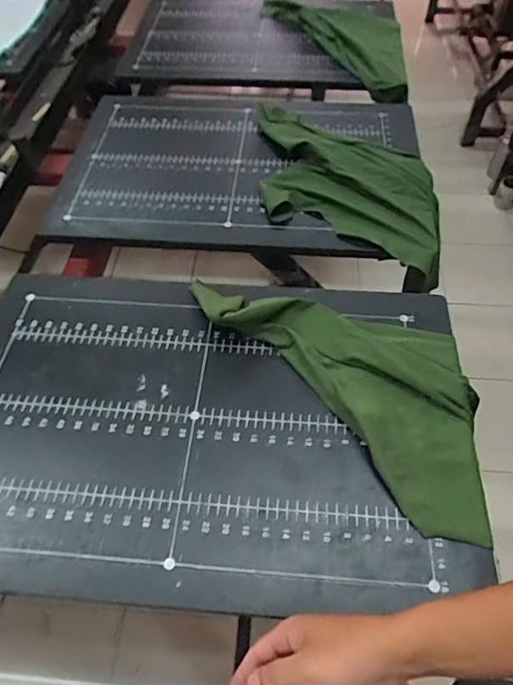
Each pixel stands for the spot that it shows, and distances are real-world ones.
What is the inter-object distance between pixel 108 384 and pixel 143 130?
1.705 feet

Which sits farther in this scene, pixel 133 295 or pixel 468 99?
pixel 468 99

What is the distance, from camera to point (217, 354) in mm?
622

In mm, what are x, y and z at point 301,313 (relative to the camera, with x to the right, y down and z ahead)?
(56, -36, 615)

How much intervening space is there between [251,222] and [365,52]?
50.7cm

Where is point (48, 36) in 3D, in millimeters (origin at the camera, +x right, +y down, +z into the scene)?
(-421, -621, 1020)

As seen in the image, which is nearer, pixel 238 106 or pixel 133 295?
pixel 133 295

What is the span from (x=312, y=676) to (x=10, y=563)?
297mm

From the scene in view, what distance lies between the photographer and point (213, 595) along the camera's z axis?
0.466m

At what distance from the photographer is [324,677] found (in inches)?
15.00

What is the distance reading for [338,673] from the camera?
0.381 meters

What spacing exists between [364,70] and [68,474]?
897 millimetres

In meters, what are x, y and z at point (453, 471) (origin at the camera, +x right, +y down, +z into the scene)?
(0.200, 0.130, 0.510)

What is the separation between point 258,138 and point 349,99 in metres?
0.203

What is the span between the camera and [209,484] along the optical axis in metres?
0.524

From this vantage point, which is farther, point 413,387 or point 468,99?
point 468,99

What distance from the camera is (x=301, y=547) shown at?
0.490 meters

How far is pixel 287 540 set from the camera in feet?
1.621

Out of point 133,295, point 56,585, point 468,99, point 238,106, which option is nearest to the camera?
point 56,585

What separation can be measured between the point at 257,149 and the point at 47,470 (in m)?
0.603

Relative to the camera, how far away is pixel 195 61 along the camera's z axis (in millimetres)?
1034

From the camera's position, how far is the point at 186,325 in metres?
0.639

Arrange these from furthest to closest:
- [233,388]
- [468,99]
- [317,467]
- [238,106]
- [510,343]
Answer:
1. [468,99]
2. [510,343]
3. [238,106]
4. [233,388]
5. [317,467]
